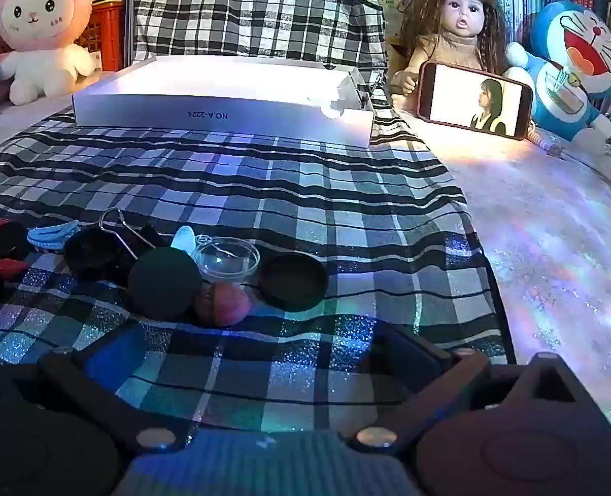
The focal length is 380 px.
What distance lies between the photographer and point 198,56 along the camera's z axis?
48.6 centimetres

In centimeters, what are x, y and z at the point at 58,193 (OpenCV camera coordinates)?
(-17.5, -3.8, 22.7)

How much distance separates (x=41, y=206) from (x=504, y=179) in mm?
387

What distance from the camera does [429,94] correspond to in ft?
1.407

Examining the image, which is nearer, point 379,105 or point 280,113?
point 280,113

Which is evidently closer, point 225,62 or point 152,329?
point 152,329

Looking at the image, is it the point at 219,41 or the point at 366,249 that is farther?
the point at 219,41

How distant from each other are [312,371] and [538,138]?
467 mm

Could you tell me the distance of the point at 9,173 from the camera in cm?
25.2

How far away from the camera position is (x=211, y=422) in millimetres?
122

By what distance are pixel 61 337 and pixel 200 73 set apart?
450 mm

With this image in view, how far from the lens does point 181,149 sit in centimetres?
28.9

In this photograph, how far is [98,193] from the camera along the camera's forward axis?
22.7cm

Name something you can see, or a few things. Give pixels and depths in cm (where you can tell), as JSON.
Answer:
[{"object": "dark round disc", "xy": [164, 284], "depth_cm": 15.7}, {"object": "doll", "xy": [455, 32], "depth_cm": 43.6}, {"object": "lit phone", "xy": [473, 99], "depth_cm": 42.7}, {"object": "pinkish ball", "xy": [223, 304], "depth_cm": 15.5}, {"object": "clear plastic cup", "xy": [227, 260]}]

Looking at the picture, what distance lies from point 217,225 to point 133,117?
0.196 metres

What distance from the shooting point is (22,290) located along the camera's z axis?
15.4 centimetres

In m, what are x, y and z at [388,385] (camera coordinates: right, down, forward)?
(0.034, 0.055, 0.142)

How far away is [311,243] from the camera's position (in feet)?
0.699
